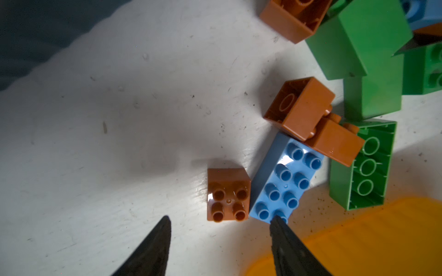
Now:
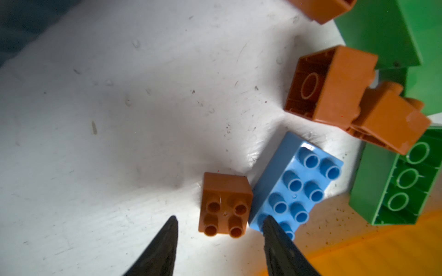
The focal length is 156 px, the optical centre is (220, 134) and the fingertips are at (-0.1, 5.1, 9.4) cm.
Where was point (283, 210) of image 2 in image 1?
[277, 198]
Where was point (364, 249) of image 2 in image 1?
[343, 235]
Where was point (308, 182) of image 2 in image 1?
[296, 173]
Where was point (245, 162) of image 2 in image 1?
[238, 156]
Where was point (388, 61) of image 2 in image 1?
[346, 73]
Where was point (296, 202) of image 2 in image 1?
[287, 191]
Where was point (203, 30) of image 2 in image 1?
[201, 46]
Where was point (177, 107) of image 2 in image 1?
[179, 109]
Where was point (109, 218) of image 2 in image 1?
[113, 213]
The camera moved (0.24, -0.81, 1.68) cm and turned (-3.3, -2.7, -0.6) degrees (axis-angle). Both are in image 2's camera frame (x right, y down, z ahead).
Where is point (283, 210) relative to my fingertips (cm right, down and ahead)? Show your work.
In image 1: (277, 198)
Lens distortion: small
Corrected for the turn = (277, 198) rotated by (3.3, 2.7, 0.6) degrees = (283, 189)
Shift in y = 189 - 210 = -21 px
Pixels from centre = 189 - 134 = 55 px
Depth = (focal length × move down - pixels from centre × move ahead) / shift = (156 × (-0.81) - 55 × 1.68) / (-21) = (-126.36 - 92.4) / (-21) = -218.76 / (-21) = 10.4 cm
Right of the camera ≈ 4.2 cm
Down from the camera ≈ 4.8 cm
From the fingertips = (right, down, depth) - fingertips = (4.2, 4.8, 10.4) - (-0.1, 5.1, 9.4) = (4.3, -0.3, 1.0) cm
Between the fingers? maybe
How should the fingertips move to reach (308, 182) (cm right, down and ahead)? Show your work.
In image 1: (296, 173)
Lens distortion: small
Corrected for the turn = (296, 173) rotated by (3.3, 2.7, 0.6) degrees = (304, 165)
Shift in y = 165 - 182 = -17 px
Pixels from centre = 165 - 134 = 31 px
Depth = (focal length × move down - pixels from centre × move ahead) / shift = (156 × (-0.81) - 31 × 1.68) / (-17) = (-126.36 - 52.08) / (-17) = -178.44 / (-17) = 10.5 cm
Right of the camera ≈ 6.0 cm
Down from the camera ≈ 3.0 cm
From the fingertips = (right, down, depth) - fingertips = (6.0, 3.0, 10.5) - (-0.1, 5.1, 9.4) = (6.1, -2.1, 1.1) cm
Between the fingers? no
